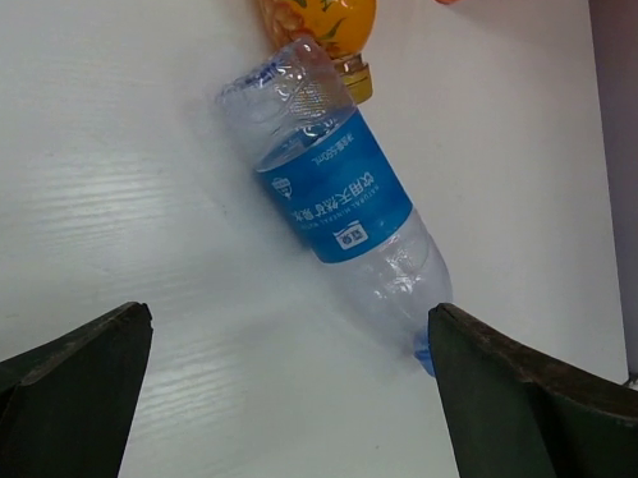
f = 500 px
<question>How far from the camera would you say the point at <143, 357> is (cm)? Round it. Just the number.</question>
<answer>14</answer>
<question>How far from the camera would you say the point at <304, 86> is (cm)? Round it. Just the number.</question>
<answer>24</answer>
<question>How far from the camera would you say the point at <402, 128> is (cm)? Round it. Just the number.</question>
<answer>37</answer>
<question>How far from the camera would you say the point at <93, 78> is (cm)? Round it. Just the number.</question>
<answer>23</answer>
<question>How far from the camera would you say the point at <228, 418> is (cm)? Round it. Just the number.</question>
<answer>27</answer>
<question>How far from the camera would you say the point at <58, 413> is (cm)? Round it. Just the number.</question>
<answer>9</answer>
